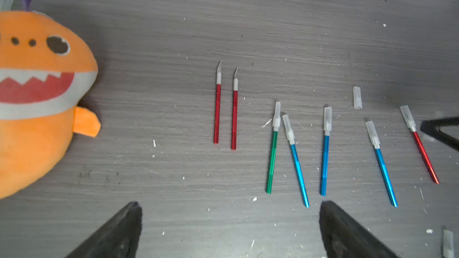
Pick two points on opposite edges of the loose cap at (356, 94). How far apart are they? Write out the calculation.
Actual size ≈ 4.3 cm
Endpoints: (356, 86), (358, 109)
Size in the image = sqrt((358 - 356)^2 + (109 - 86)^2) = 23 px
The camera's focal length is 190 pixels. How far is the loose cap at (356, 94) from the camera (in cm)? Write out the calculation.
Distance = focal length * actual size / size in the image = 190 * 4.3 / 23 = 35.5 cm
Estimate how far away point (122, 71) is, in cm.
30.6
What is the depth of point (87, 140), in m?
0.28
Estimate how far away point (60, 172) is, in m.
0.26
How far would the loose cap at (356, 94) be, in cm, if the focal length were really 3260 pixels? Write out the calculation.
Distance = focal length * actual size / size in the image = 3260 * 4.3 / 23 = 609.5 cm
